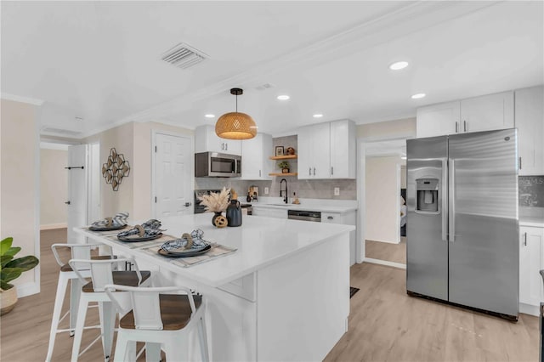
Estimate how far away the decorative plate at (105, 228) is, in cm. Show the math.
Edge pixels: (87, 228), (126, 227)
Actual span ≈ 29.8 cm
Span in pixels = √((126 - 87)² + (228 - 227)²) = 39 px
Focal length ≈ 260 px
Depth = focal length × actual span / span in pixels = 260 × 29.8 / 39 = 198.7 cm
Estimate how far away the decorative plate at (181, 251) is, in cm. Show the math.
Edge pixels: (157, 252), (209, 249)
Actual span ≈ 27.2 cm
Span in pixels = √((209 - 157)² + (252 - 249)²) = 52 px
Depth = focal length × actual span / span in pixels = 260 × 27.2 / 52 = 136.0 cm
